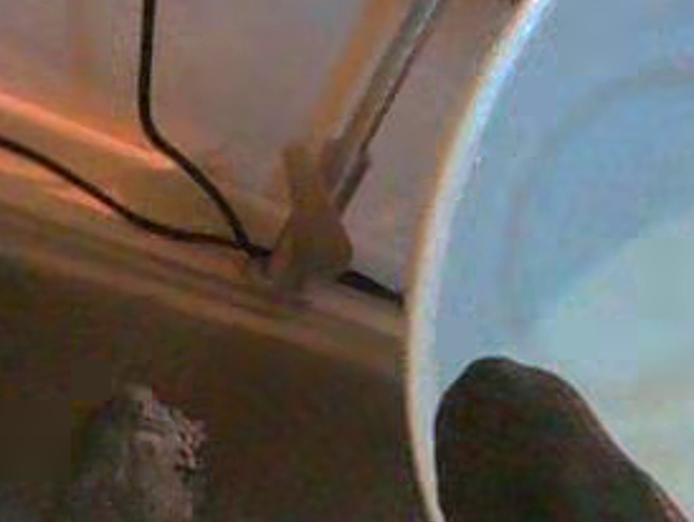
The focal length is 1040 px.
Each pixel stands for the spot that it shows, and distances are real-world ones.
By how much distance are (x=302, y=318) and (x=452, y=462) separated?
448mm

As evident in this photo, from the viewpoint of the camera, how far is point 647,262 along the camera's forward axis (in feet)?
0.616

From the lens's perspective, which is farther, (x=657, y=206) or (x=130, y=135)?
(x=130, y=135)

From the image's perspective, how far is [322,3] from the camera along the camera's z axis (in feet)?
1.788

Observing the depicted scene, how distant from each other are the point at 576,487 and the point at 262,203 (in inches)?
19.96

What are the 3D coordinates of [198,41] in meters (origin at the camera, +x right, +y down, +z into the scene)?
(-0.076, -0.111, 0.527)

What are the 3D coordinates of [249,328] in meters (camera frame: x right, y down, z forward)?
(-0.050, 0.035, 0.514)

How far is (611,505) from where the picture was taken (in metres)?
0.076

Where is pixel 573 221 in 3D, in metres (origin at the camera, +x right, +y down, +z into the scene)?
(0.038, -0.006, 0.178)

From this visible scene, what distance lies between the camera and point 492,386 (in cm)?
9.7

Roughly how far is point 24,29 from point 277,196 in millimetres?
166

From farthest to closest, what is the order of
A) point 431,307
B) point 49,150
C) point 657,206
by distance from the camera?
point 49,150 > point 657,206 > point 431,307

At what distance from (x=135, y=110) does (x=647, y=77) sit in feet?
1.293

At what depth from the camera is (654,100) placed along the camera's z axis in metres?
0.176

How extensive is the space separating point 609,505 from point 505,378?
0.076ft

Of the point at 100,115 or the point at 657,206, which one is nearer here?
the point at 657,206

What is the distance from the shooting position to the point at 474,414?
0.096 meters

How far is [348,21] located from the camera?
0.555 m

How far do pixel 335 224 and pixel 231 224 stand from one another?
7.5 cm

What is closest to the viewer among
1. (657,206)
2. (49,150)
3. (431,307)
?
(431,307)

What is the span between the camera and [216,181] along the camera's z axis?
1.843ft

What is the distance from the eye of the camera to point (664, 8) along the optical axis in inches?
6.47

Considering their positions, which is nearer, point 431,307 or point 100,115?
point 431,307
